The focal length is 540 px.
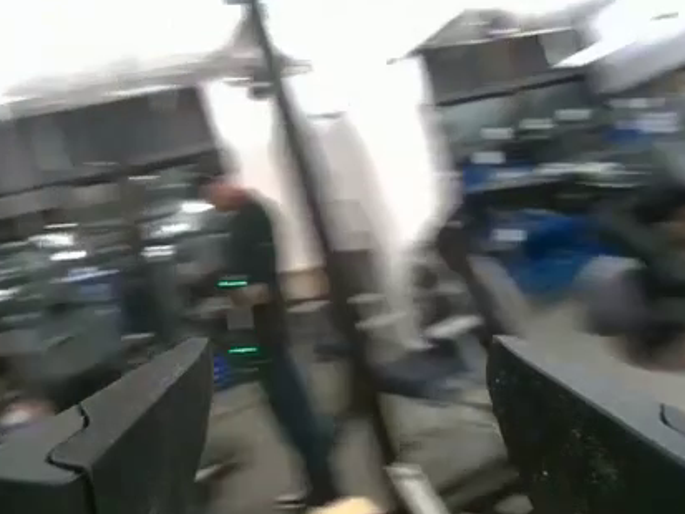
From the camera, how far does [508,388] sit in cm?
10.0

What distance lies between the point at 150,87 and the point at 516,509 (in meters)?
3.927

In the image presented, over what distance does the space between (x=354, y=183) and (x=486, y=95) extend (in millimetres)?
1579

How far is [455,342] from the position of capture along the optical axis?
263.6 centimetres

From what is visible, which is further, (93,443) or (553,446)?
(553,446)

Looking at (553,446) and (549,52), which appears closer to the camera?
(553,446)

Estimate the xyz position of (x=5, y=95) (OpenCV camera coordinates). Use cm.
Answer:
(-241.7, -116.2, 371.1)

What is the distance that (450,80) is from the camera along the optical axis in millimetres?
4648

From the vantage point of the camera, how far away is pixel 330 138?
158.52 inches

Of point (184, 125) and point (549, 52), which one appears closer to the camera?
point (184, 125)

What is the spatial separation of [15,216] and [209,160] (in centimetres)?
146.0

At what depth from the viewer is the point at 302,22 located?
3.896 metres

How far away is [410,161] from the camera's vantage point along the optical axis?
4055 millimetres

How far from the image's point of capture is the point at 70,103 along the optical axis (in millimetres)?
3821

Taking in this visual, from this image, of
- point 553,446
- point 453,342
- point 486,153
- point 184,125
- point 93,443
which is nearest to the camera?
point 93,443

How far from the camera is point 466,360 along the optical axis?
2.608m

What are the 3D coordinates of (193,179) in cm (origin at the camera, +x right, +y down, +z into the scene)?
(-112.6, -57.9, 399.3)

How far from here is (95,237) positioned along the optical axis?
12.527 feet

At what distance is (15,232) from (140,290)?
1.163 m

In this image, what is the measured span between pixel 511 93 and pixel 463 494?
176.96 inches

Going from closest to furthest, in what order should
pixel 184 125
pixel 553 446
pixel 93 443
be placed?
pixel 93 443, pixel 553 446, pixel 184 125

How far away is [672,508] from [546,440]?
0.025m

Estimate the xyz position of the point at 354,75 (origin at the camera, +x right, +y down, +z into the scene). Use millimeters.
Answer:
(80, -1350, 4034)
